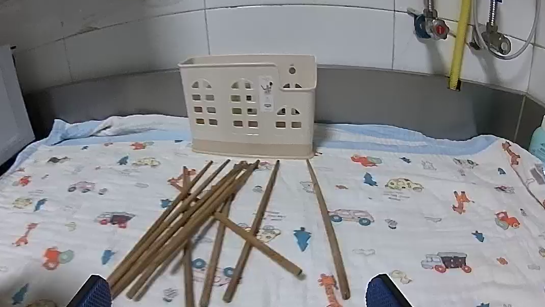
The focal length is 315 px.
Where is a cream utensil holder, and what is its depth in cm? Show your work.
Location: (249, 110)
Edges: (185, 105), (315, 107)
Size in the image = √((315 − 185)² + (107 − 105)²) = 130 px
True size ≈ 19.1 cm
Distance from the camera = focal length × true size ÷ size in the image = 315 × 19.1 ÷ 130 = 46.3 cm
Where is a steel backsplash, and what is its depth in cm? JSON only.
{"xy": [389, 97], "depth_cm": 49.0}
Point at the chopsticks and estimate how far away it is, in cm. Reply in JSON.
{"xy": [199, 217], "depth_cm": 34.3}
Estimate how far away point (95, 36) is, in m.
0.55
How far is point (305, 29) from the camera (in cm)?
48.3
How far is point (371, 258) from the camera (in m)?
0.28
